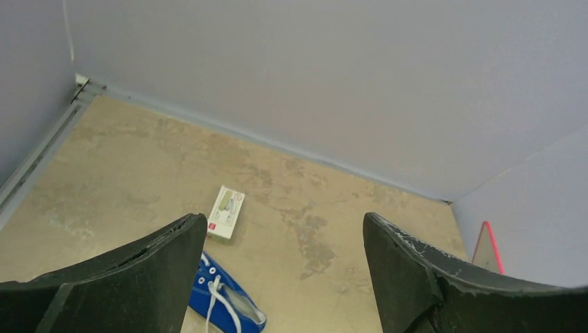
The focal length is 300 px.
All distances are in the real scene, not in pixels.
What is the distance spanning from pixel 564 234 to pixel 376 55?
0.648 metres

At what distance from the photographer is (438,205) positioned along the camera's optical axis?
100.6cm

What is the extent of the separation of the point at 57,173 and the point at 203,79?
34.7 centimetres

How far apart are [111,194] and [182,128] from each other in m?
0.231

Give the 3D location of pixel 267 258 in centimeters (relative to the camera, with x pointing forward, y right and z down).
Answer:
(63.8, -6.5, 19.0)

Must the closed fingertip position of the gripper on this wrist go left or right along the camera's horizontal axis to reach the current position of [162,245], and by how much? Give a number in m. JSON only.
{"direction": "left", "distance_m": 0.038}

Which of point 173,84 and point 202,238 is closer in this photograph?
point 202,238

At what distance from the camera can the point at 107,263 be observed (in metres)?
0.082

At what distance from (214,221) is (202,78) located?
33.5 cm

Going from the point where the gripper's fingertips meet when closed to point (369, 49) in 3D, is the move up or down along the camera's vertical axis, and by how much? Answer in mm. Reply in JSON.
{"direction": "up", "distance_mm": 276}

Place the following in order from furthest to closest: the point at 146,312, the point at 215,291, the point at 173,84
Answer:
1. the point at 173,84
2. the point at 215,291
3. the point at 146,312

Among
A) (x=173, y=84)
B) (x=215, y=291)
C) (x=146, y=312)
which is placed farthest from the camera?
(x=173, y=84)

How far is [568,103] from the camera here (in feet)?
2.344

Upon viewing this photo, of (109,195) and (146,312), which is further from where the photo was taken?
(109,195)

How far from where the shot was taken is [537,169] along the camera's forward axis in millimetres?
835

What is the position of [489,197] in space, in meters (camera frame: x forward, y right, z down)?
(0.950, 0.613, 0.090)

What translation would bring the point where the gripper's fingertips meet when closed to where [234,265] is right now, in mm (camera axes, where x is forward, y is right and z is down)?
(449, -122, 168)

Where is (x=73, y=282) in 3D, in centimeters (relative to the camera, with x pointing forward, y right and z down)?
(6.3, -4.8, 2.4)

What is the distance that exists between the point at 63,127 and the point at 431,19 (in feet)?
2.574

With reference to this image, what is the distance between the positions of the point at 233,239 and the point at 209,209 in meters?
0.085

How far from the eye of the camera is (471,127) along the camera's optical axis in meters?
0.784

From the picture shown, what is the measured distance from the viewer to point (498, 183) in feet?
3.065

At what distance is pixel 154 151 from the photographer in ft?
2.187

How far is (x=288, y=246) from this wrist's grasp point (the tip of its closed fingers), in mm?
547

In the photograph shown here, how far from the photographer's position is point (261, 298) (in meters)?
0.584

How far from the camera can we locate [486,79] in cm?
66.9

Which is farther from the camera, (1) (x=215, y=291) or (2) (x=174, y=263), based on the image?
(1) (x=215, y=291)
